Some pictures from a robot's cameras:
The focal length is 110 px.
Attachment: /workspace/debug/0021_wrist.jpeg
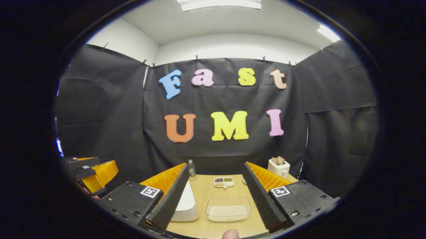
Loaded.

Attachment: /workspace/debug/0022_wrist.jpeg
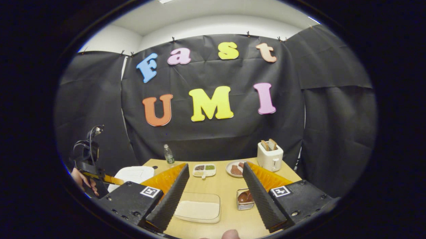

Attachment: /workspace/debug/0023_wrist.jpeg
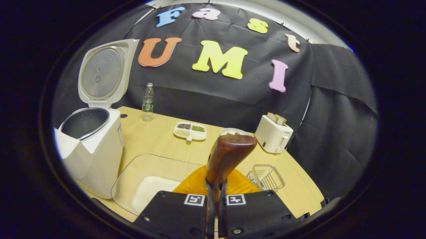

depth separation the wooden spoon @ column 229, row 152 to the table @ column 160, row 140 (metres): 0.324
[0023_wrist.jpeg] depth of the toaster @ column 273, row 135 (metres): 0.451
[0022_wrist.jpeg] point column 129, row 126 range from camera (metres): 0.811
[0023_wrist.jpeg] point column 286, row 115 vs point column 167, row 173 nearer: point column 167, row 173
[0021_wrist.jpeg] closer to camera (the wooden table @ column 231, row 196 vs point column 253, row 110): wooden table @ column 231, row 196
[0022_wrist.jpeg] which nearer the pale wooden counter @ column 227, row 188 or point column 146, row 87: pale wooden counter @ column 227, row 188
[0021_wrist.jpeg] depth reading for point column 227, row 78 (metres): 1.072
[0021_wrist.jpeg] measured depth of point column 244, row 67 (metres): 1.090
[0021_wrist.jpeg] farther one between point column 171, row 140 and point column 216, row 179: point column 171, row 140
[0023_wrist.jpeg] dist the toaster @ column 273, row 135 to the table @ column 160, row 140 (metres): 0.503
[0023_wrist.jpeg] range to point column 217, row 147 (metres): 0.075
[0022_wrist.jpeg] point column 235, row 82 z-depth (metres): 0.882
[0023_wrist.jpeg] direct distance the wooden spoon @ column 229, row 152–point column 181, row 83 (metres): 0.698
